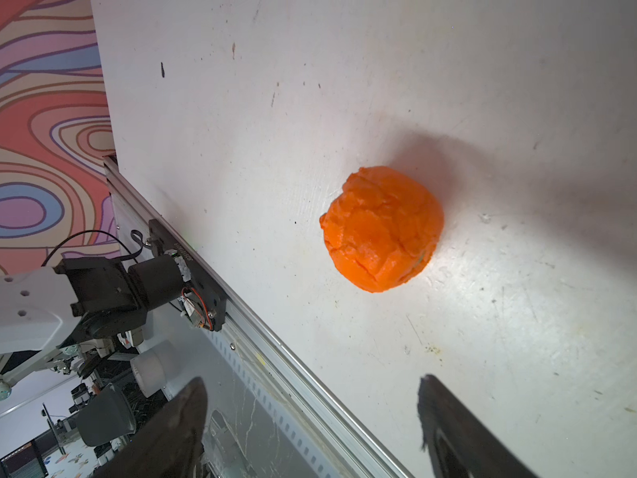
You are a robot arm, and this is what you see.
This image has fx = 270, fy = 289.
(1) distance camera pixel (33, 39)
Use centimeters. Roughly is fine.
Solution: Approximately 39 cm.
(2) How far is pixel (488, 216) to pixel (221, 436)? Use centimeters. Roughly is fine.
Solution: It's about 59 cm.
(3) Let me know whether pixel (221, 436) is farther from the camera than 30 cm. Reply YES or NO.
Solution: YES
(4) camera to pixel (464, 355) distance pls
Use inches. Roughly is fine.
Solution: Close to 7 in.
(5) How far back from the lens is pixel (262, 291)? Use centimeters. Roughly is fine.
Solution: Around 29 cm.
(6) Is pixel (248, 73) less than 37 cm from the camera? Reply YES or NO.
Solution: YES
